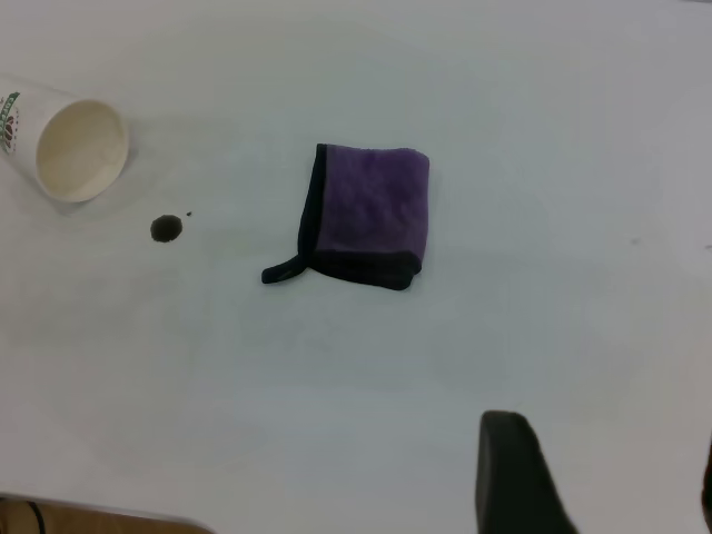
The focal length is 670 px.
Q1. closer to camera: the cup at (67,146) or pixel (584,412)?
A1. Pixel (584,412).

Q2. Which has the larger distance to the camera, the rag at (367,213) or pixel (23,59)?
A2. Pixel (23,59).

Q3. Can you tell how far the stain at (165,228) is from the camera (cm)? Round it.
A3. Around 57 cm.

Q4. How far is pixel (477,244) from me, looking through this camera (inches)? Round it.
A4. Around 22 in.

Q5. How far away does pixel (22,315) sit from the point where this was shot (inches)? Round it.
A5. Around 21 in.

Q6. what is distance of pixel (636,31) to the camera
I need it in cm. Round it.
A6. Around 68 cm.

